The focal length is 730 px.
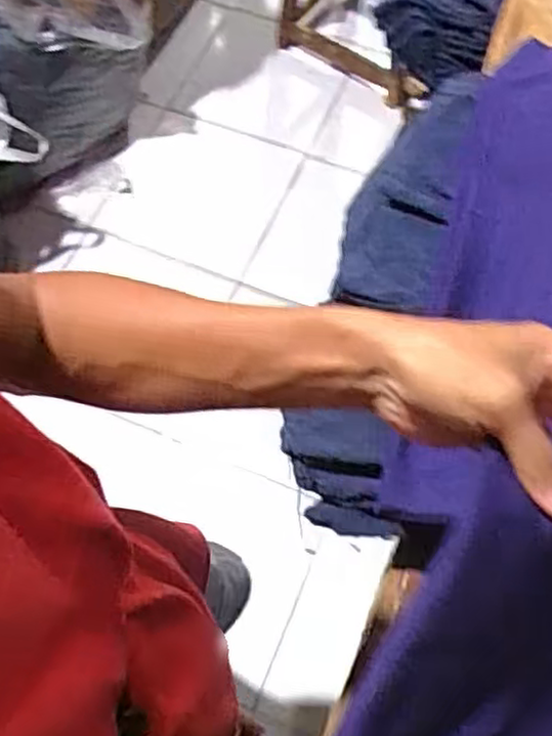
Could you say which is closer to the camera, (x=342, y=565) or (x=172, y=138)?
(x=342, y=565)

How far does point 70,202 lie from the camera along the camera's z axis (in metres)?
1.901

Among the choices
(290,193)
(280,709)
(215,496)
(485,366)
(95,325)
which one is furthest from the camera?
(290,193)

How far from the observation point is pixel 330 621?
55.84 inches

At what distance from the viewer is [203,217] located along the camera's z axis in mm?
1983

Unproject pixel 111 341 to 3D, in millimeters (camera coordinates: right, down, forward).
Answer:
(-94, -15, 419)

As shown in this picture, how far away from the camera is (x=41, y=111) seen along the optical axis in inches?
68.68

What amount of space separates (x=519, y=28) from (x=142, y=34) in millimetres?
1091

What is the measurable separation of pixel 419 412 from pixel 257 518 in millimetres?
1229

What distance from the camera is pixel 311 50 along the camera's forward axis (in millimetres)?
2074

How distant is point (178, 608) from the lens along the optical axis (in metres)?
0.535

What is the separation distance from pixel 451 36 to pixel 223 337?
2.734ft

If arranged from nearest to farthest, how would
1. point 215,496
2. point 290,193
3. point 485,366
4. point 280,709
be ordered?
point 485,366 < point 280,709 < point 215,496 < point 290,193

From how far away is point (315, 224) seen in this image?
1.943 metres

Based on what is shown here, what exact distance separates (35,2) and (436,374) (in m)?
1.592

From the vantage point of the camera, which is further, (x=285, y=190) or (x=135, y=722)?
(x=285, y=190)

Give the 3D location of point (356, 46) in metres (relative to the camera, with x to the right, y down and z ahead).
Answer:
(0.241, -0.957, 2.122)

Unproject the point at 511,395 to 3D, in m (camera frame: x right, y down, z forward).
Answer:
(0.105, 0.012, 0.319)

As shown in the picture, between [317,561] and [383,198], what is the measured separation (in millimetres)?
952

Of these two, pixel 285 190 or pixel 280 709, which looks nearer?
pixel 280 709

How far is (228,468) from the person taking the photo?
1.574 metres

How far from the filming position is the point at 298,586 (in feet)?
4.763

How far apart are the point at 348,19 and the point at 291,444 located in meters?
1.906
